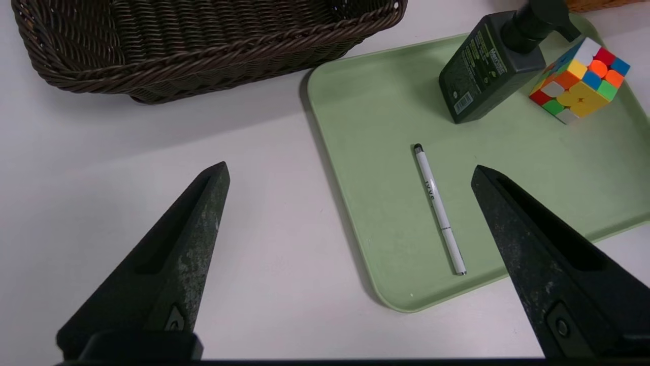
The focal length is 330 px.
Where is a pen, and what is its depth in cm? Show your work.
Location: (439, 208)
Opposite edges: (416, 143), (462, 275)
Apparent span = √((462 − 416)² + (275 − 143)²) = 140 px
Real span ≈ 13.9 cm
Depth = focal length × real span / apparent span = 330 × 13.9 / 140 = 32.8 cm
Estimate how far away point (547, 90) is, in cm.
36.3
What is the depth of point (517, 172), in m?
0.358
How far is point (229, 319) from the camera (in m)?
0.290
